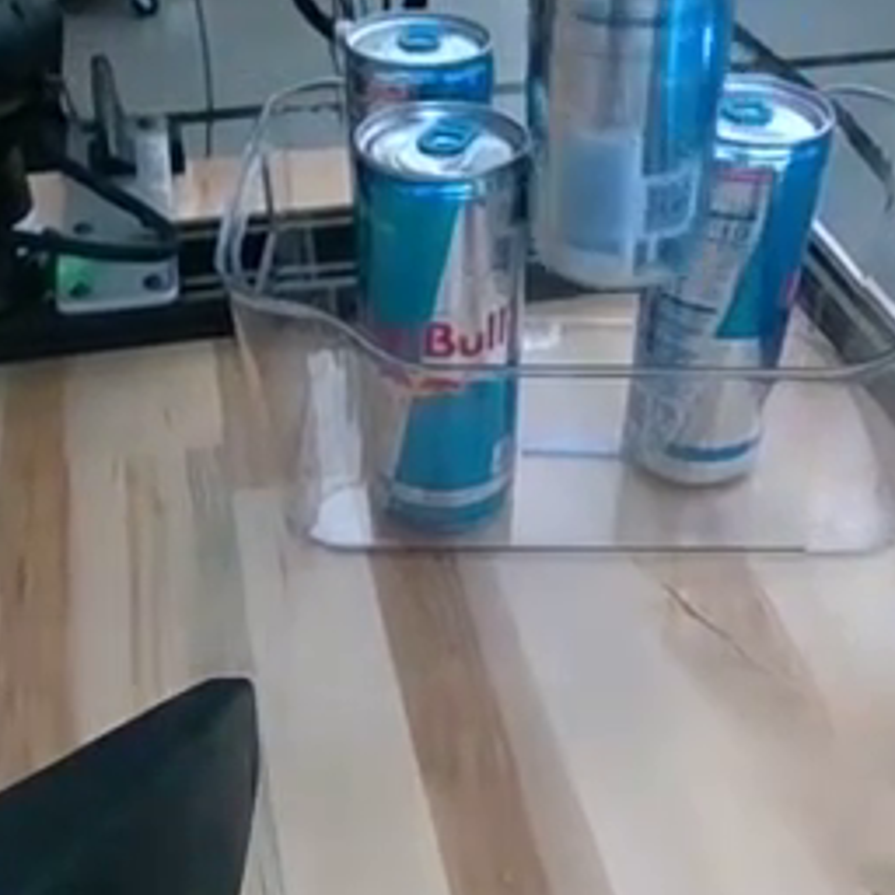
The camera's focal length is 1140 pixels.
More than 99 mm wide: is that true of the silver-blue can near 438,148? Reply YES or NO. NO
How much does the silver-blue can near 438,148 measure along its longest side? 140 mm
